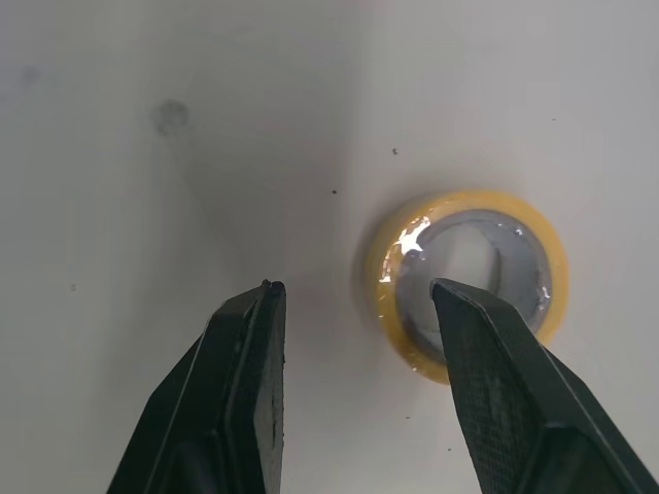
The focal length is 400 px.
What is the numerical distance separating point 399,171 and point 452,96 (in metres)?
0.023

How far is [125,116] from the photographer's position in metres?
0.092

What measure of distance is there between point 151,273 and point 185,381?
0.040 metres

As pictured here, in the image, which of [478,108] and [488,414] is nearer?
[488,414]

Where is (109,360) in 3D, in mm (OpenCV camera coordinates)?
(-52, 27, 95)

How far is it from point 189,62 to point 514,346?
0.089 metres

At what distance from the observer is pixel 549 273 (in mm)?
95

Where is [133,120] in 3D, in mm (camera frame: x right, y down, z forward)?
(-44, -29, 92)

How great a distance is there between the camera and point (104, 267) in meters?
0.094

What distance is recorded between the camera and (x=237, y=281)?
0.097 metres

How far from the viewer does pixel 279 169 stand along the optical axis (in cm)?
9.6

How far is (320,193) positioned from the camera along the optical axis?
9.8 cm

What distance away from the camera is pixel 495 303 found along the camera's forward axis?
85 millimetres

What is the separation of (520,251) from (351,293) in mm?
42

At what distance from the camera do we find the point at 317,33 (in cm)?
9.4
